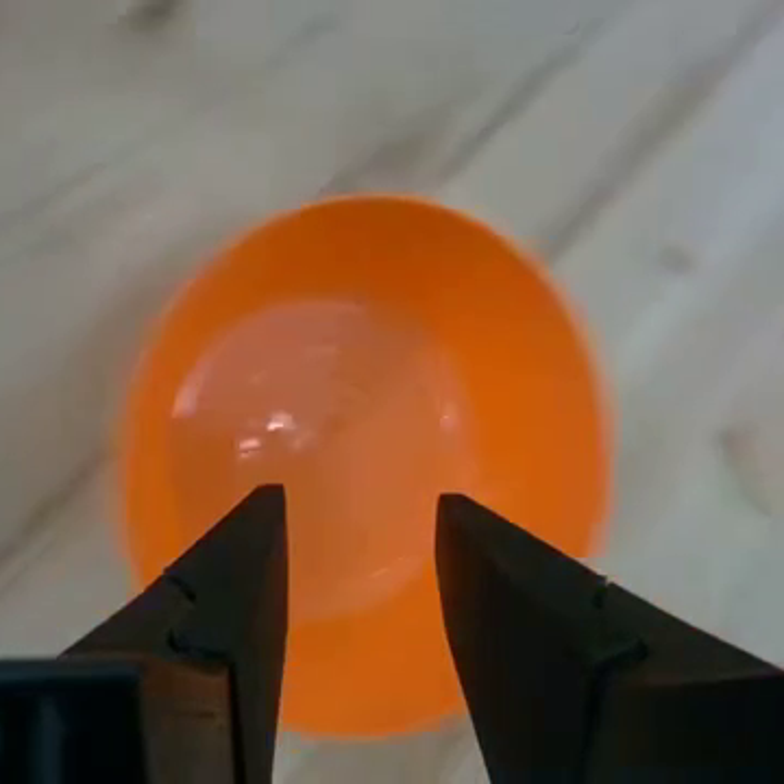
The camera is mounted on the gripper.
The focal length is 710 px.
1. How far past the fingertips, in the pointing direction, is the orange bowl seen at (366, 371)? (in millimeters) A rough figure will do. Digits only.
89
